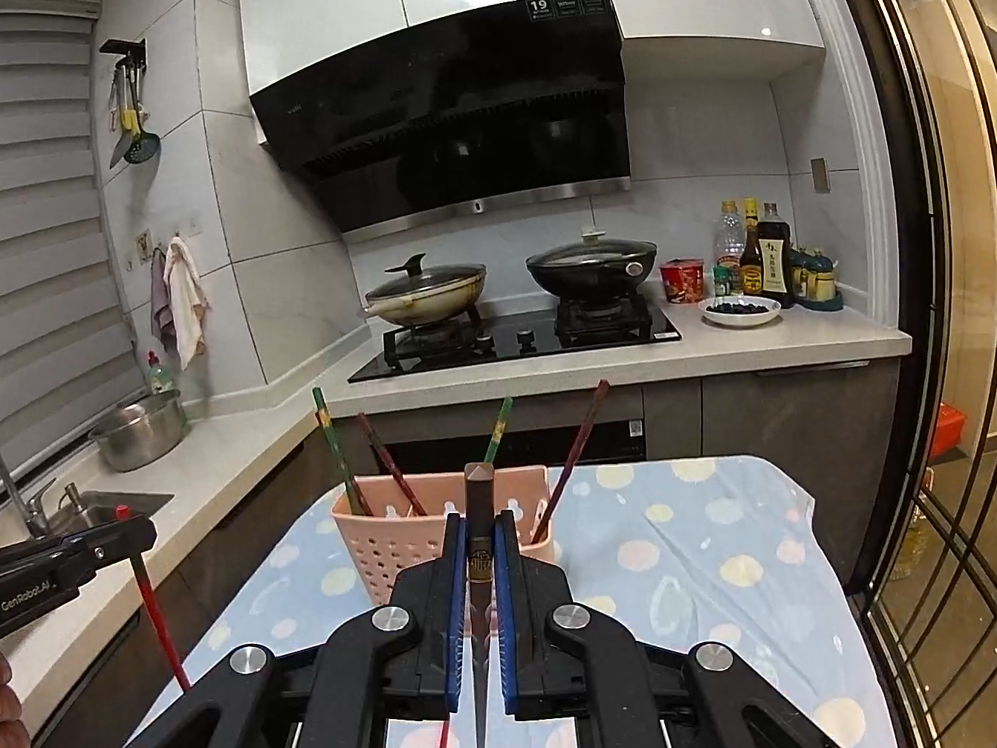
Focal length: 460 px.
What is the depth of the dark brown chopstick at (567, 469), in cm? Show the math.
Real size ≈ 14.7 cm
Edge pixels: (535, 543), (606, 380)
Size in pixels = sqrt((606 - 535)^2 + (543 - 380)^2) = 178 px
Depth = focal length * real size / size in pixels = 460 * 14.7 / 178 = 38.0 cm
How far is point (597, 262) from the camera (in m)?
0.919
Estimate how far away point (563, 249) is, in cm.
106.5
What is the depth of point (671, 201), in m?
1.170
